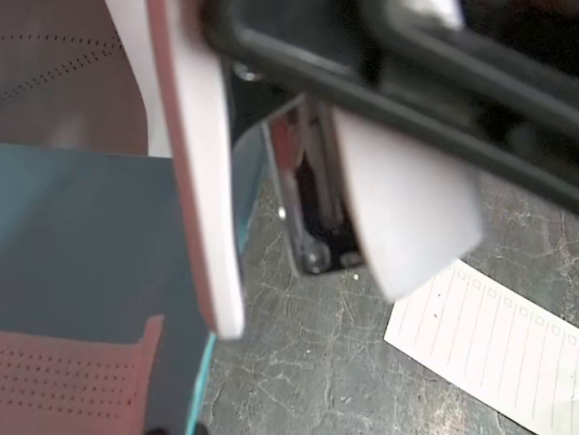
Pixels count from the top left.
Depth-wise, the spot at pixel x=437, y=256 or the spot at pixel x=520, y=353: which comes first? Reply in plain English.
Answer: Going with the spot at pixel x=437, y=256.
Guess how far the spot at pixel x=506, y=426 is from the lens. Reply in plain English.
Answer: The spot at pixel x=506, y=426 sits about 0.348 m away.
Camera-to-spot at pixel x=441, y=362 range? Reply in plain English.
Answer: 0.349 m or so.
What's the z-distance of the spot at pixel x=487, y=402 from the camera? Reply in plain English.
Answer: About 0.350 m.
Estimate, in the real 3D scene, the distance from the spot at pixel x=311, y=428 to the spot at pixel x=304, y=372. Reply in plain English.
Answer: Just about 0.026 m.
